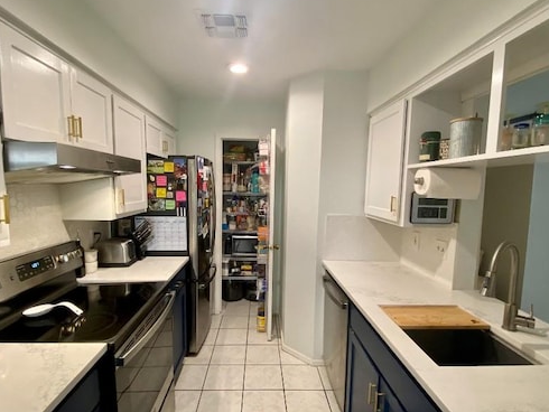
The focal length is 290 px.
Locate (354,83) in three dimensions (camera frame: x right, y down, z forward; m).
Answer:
(0.63, -0.98, 2.39)

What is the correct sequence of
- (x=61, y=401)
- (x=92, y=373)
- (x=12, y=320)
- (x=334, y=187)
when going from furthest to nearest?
1. (x=334, y=187)
2. (x=12, y=320)
3. (x=92, y=373)
4. (x=61, y=401)

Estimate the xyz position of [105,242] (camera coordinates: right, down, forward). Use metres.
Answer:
(-1.23, 0.27, 2.04)

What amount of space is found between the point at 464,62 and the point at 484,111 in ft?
1.86

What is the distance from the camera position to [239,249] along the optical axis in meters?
3.58

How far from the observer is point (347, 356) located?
1.76 m

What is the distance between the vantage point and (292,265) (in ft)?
8.25

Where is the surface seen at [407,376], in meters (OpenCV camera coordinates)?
(0.48, 0.62, 1.05)

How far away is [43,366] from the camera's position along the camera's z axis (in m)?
0.93

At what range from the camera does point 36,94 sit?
3.90ft

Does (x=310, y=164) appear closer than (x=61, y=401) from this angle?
No

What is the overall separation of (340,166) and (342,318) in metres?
1.19

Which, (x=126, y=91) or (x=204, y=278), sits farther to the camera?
(x=204, y=278)

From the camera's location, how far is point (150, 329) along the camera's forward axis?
4.67 feet

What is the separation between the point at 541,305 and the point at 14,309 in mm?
2901

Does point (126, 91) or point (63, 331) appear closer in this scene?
point (63, 331)

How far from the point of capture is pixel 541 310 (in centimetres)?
182

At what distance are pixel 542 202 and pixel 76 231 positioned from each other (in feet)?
9.67

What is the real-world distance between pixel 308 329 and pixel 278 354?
398 millimetres

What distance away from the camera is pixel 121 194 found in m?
1.85

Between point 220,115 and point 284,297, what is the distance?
2.08 m

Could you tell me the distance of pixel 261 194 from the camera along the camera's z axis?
11.2 ft

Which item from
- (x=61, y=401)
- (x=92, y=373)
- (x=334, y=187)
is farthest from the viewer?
(x=334, y=187)
